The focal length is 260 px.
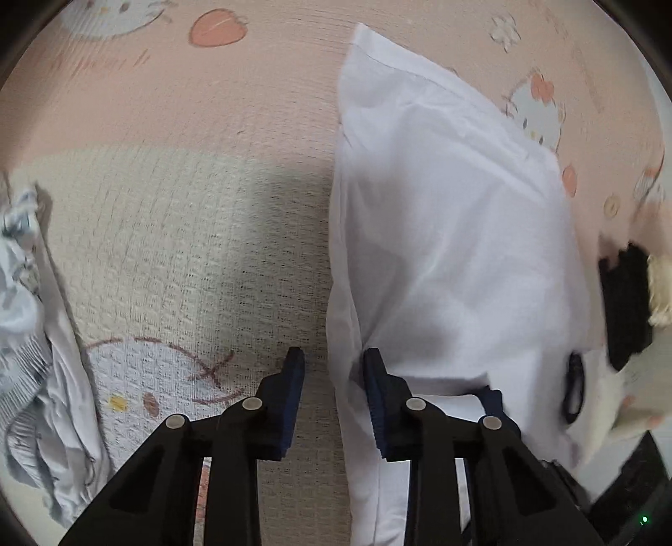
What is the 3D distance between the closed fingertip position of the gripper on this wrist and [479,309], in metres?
0.099

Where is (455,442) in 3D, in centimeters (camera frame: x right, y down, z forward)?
(3.8, 5.0, 6.3)

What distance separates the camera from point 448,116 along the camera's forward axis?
7.38 inches

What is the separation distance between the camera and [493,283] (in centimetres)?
15.9

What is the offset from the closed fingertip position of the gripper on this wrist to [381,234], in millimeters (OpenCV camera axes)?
(26, -61, 4)

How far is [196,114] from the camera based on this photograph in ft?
0.419

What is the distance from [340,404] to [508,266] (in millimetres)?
164

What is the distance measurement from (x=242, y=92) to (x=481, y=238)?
8.21 inches

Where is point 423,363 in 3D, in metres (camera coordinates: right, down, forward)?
(0.047, 0.041, 0.124)

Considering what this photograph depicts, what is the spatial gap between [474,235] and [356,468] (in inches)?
6.52

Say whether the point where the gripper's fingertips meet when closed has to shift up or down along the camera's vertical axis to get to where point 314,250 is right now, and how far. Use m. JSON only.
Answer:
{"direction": "up", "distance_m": 0.052}

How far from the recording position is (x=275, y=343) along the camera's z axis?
0.113m

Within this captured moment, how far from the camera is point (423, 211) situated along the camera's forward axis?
15.0cm

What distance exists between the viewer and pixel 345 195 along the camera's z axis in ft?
0.456

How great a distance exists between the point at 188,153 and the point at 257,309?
10.3 cm

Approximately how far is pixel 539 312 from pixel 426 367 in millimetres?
142

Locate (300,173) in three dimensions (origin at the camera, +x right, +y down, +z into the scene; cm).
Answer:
(-1.9, -6.4, 13.8)

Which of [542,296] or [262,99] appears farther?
[542,296]

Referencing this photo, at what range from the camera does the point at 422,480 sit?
0.047m

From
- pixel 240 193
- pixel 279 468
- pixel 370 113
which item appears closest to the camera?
pixel 279 468

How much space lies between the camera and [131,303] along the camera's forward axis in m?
0.095

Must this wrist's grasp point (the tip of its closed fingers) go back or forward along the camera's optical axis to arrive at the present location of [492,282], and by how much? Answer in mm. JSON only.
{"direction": "forward", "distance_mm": 28}

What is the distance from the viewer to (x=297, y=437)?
0.344ft

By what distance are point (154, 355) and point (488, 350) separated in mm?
189

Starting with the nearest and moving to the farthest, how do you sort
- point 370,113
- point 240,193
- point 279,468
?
point 279,468 → point 240,193 → point 370,113

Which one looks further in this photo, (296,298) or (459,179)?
(459,179)

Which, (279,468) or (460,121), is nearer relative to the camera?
(279,468)
